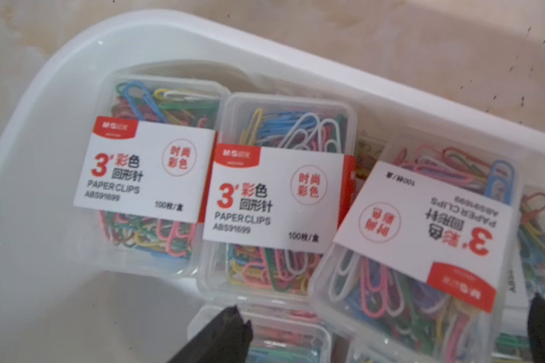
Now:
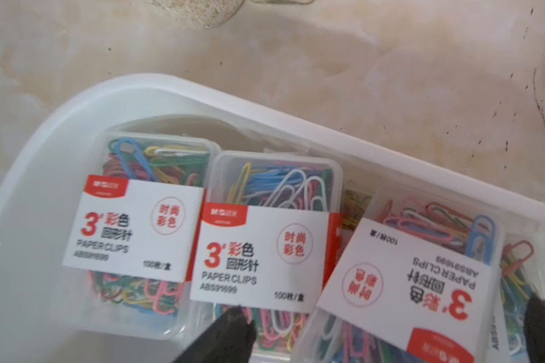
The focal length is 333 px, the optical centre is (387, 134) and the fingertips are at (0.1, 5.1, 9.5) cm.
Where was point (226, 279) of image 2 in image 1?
[239, 219]
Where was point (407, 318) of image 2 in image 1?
[426, 253]
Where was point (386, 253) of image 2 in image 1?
[404, 193]
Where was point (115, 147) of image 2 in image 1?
[124, 90]
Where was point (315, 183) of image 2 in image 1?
[329, 126]
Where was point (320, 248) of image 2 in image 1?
[335, 189]
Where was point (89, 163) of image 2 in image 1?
[97, 105]
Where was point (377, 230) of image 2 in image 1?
[393, 172]
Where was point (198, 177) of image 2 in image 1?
[208, 121]
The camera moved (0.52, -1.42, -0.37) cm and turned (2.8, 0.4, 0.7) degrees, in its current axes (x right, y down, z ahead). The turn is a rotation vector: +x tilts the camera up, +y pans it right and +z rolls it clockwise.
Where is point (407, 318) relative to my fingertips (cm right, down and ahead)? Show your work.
In image 1: (426, 253)
Lens distortion: small, but non-square pixels can throw off triangulation
Depth by eye ~ 9.9 cm
Right of the camera ~ 0.6 cm
Down from the camera ~ 5.1 cm
Offset = (right, down, depth) - fingertips = (0.6, 5.1, 9.9) - (0.1, 5.1, 9.5) = (0.5, 0.0, 0.4) cm
Between the fingers? yes
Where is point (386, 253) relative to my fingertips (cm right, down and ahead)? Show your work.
In image 1: (404, 193)
Lens distortion: small, but non-square pixels can throw off triangulation
Depth by eye ~ 11.2 cm
Right of the camera ~ 0.0 cm
Down from the camera ~ 3.7 cm
Offset = (right, down, depth) - fingertips = (0.0, 3.7, 11.2) - (0.1, 5.1, 9.5) = (-0.1, -1.4, 1.7) cm
Between the fingers? no
